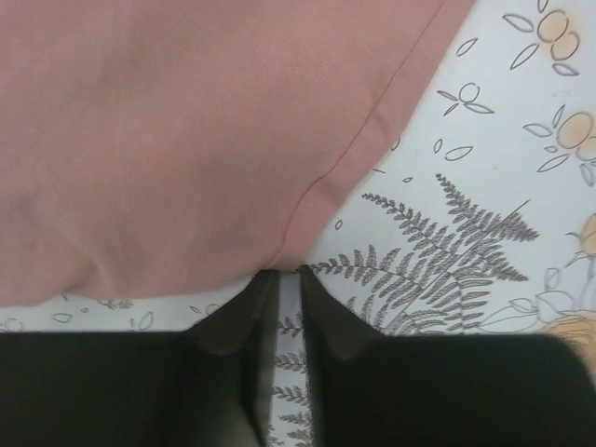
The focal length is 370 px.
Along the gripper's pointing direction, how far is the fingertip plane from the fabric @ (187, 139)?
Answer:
0.8 inches
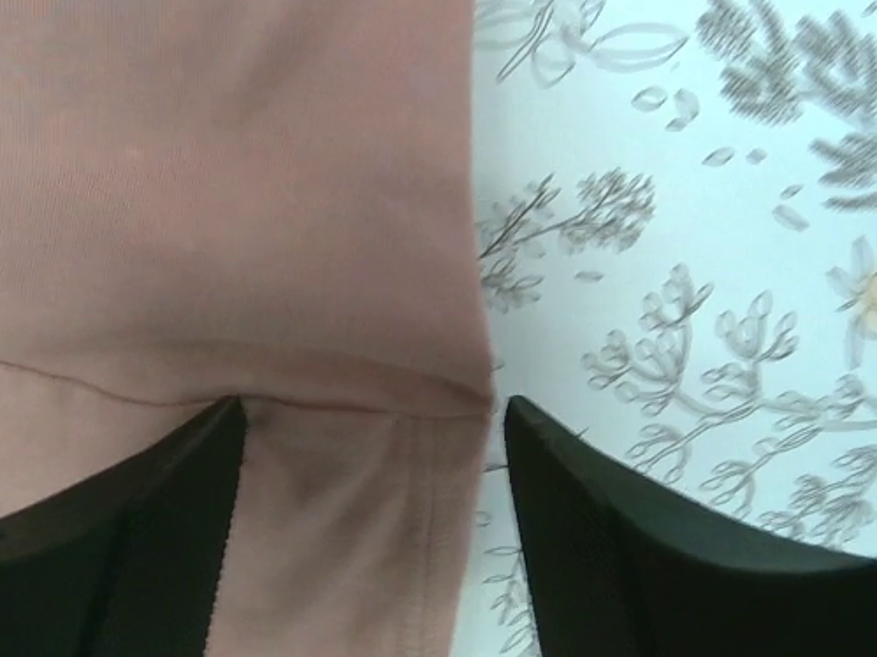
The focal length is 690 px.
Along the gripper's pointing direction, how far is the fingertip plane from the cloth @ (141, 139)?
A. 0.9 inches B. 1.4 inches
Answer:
B.
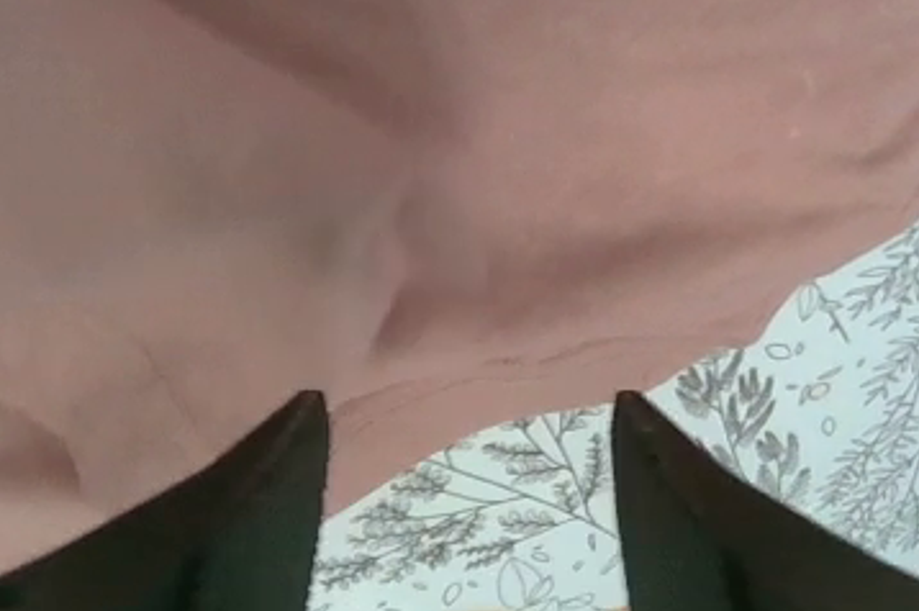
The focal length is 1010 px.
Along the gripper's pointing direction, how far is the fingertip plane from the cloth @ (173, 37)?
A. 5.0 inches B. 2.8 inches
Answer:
B.
